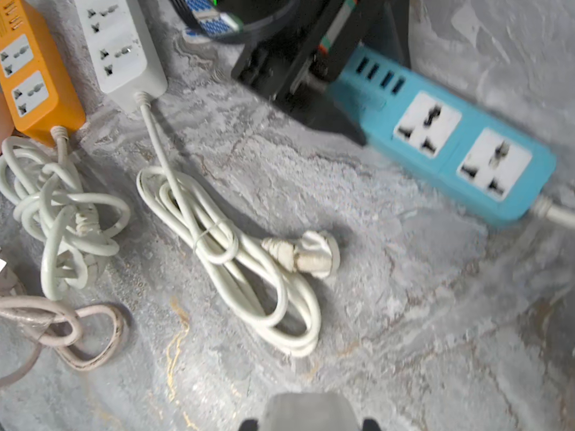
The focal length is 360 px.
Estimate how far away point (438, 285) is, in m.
0.26
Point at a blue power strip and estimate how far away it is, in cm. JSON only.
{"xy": [377, 87], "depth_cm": 25.7}
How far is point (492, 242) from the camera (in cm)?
25.6
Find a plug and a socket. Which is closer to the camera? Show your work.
Plug: at (122, 51), depth: about 32.2 cm
Socket: at (495, 163), depth: about 23.4 cm
Depths: 23.4 < 32.2
Answer: socket
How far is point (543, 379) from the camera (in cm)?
23.2
